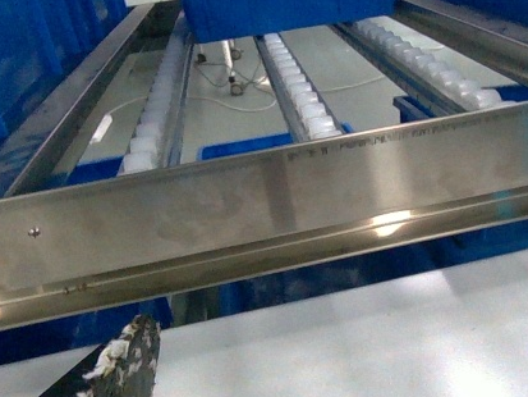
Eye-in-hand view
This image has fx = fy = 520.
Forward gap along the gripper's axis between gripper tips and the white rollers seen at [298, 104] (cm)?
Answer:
~40.1 cm
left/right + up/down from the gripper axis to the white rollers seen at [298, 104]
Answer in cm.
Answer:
left by 3.5 cm, then down by 9.5 cm
